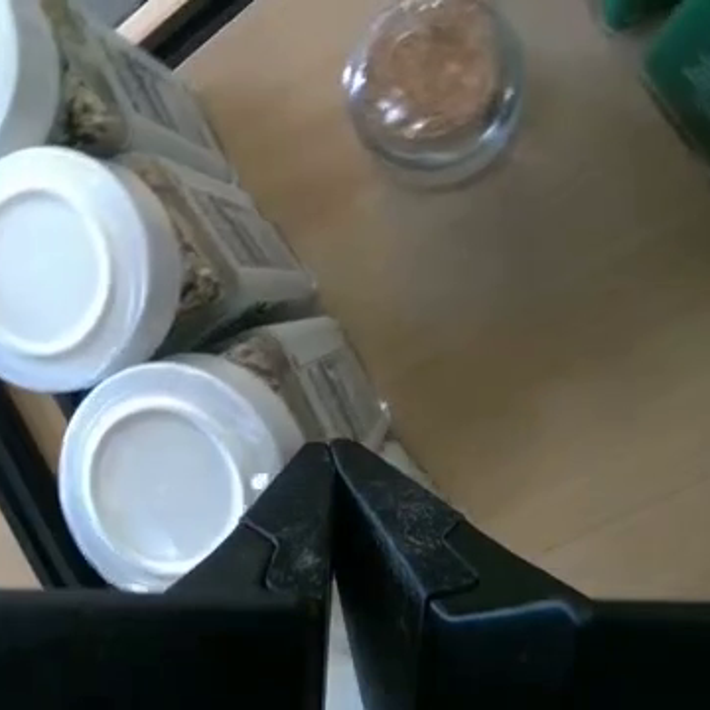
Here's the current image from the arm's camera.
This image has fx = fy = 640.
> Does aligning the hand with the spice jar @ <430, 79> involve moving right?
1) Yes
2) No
1
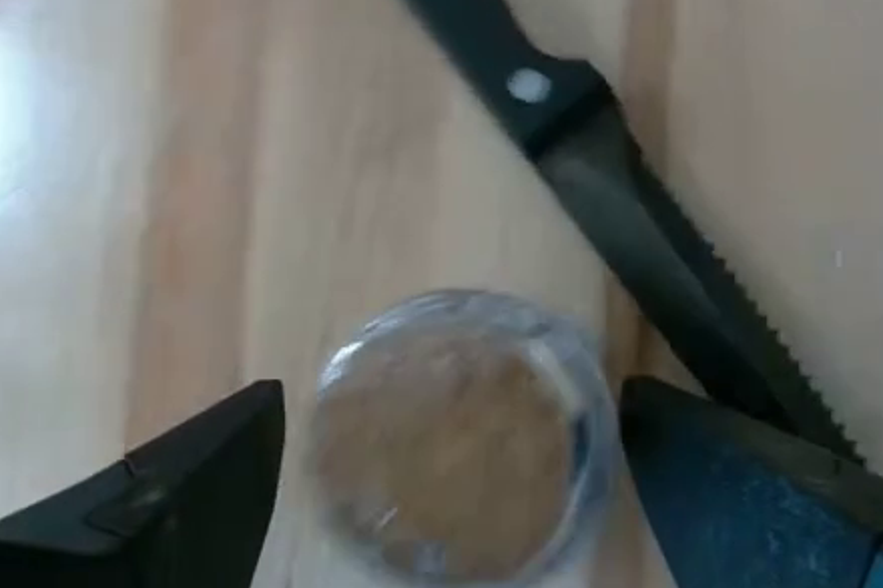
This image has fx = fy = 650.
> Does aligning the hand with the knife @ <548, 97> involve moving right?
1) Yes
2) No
1
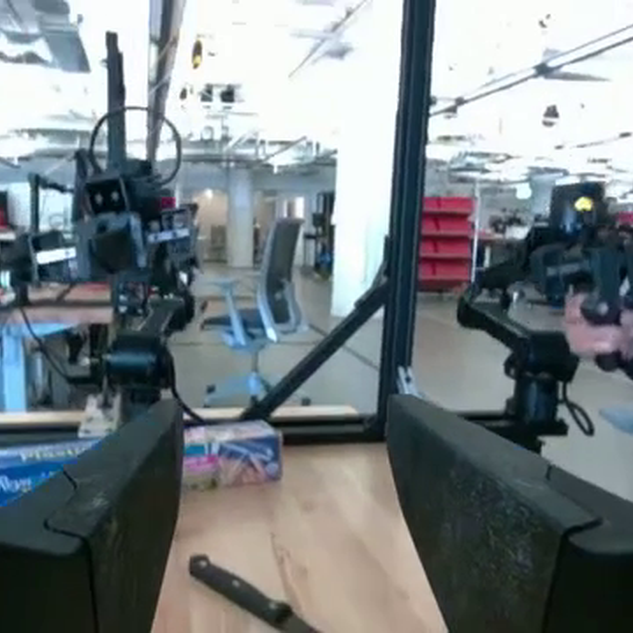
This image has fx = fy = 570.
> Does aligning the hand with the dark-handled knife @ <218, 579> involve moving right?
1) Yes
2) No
2
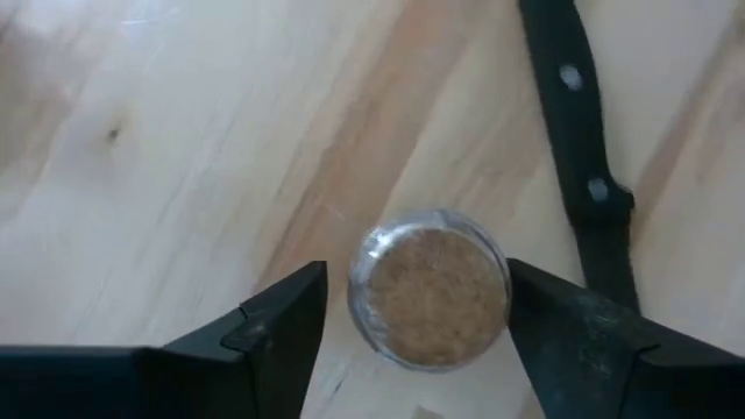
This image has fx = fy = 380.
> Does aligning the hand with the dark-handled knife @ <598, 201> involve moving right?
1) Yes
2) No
1
